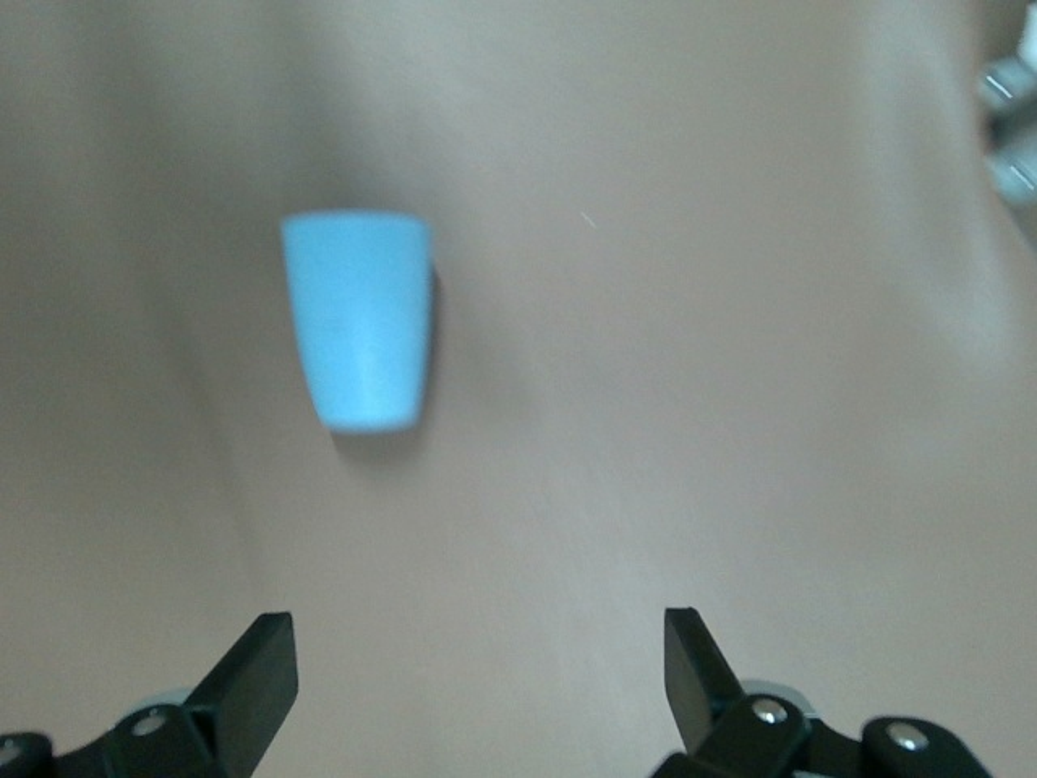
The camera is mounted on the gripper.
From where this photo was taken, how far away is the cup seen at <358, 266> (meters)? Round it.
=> 0.29
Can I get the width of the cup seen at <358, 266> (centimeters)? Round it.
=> 7
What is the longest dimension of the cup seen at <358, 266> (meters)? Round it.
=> 0.11
